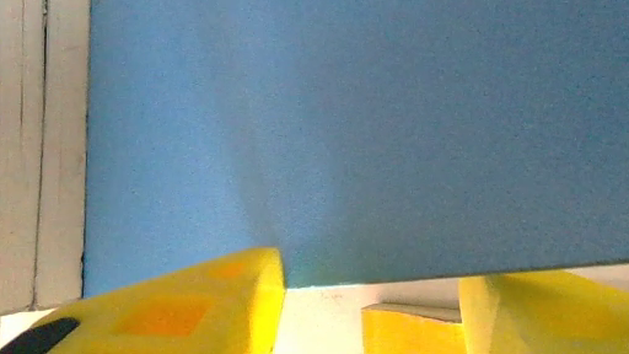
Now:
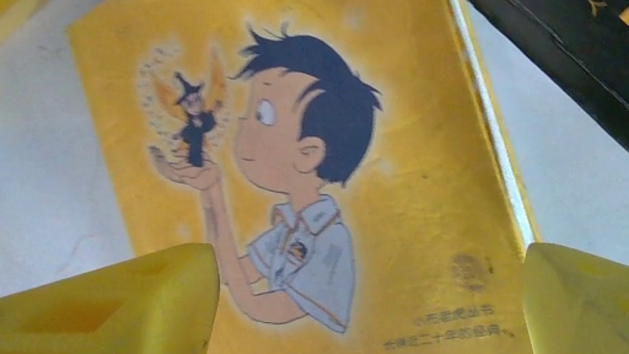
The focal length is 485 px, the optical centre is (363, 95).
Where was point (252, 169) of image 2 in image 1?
out of view
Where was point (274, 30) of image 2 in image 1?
out of view
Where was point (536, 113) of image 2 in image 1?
out of view
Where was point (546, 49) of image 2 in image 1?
out of view
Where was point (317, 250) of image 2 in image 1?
out of view
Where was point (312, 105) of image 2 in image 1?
out of view
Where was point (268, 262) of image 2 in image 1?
out of view
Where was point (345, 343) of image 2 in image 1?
out of view
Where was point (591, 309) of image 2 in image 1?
on the gripper
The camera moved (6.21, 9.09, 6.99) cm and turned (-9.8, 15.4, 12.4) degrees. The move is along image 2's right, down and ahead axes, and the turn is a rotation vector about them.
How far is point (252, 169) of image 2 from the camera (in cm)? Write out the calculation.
Same point in image 1: out of view, so can't triangulate
Depth by eye ≈ 14.4 cm
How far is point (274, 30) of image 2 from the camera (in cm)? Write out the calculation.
Same point in image 1: out of view, so can't triangulate
Depth by eye ≈ 13.2 cm
